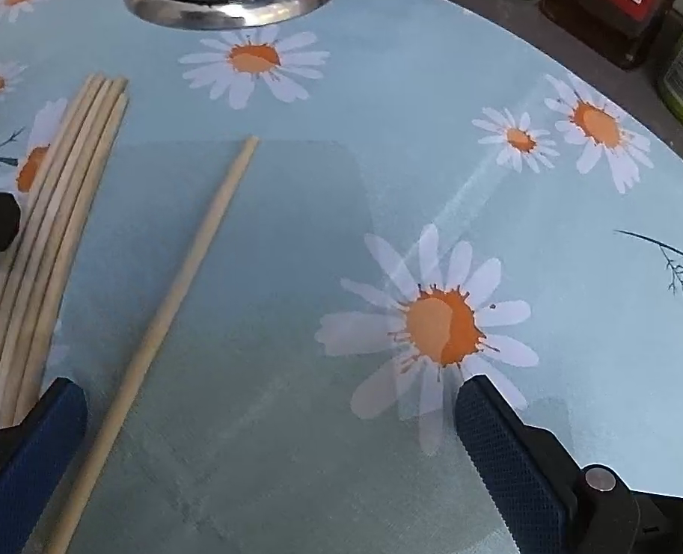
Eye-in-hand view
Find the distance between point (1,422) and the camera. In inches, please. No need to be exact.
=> approx. 4in
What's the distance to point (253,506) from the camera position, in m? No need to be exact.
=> approx. 0.10m
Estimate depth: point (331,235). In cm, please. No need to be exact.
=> approx. 14cm
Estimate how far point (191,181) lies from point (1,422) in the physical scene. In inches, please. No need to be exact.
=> approx. 4in
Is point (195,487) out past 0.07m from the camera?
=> yes
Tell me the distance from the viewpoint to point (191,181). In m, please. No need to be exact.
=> approx. 0.14m
